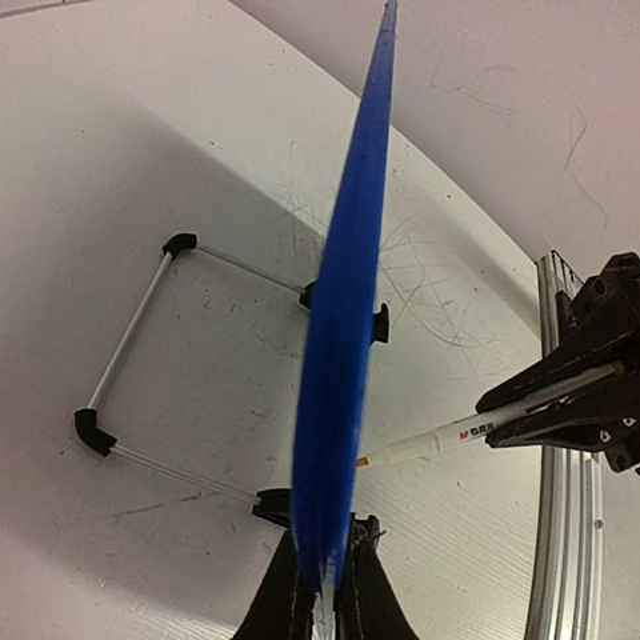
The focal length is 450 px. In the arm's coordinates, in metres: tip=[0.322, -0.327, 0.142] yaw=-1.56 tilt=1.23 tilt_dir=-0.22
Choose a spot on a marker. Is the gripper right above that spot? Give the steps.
Marker: at (454, 434)
Where the gripper would land: (171, 580)
Offset right in the picture: about 0.072 m
Offset up in the picture: about 0.053 m
Picture right, in the arm's axes = (cos(yaw), sin(yaw)) = (cos(-1.56), sin(-1.56)) = (0.011, -1.000)
Picture up, in the arm's axes = (-sin(yaw), cos(yaw)) = (1.000, 0.011)
Move = offset right * picture right + offset up * picture up = 0.072 * (0.011, -1.000) + 0.053 * (1.000, 0.011) = (0.054, -0.071) m
Target = tip + move = (0.322, -0.327) + (0.054, -0.071) = (0.376, -0.398) m
Distance to move = sqrt(0.054^2 + (-0.071)^2) = 0.089 m
Lined up (within 0.02 m)? 0.089 >= 0.02, so no
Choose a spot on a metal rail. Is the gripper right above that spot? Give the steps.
Metal rail: at (563, 612)
Where the gripper would land: (171, 580)
Offset right in the picture: about 0.322 m
Offset up in the picture: about -0.023 m
Picture right, in the arm's axes = (cos(yaw), sin(yaw)) = (cos(-1.56), sin(-1.56)) = (0.011, -1.000)
Picture up, in the arm's axes = (-sin(yaw), cos(yaw)) = (1.000, 0.011)
Move = offset right * picture right + offset up * picture up = 0.322 * (0.011, -1.000) + (-0.023) * (1.000, 0.011) = (-0.019, -0.322) m
Target = tip + move = (0.322, -0.327) + (-0.019, -0.322) = (0.303, -0.649) m
Distance to move = sqrt((-0.019)^2 + (-0.322)^2) = 0.323 m
Lined up (within 0.02 m)? 0.323 >= 0.02, so no
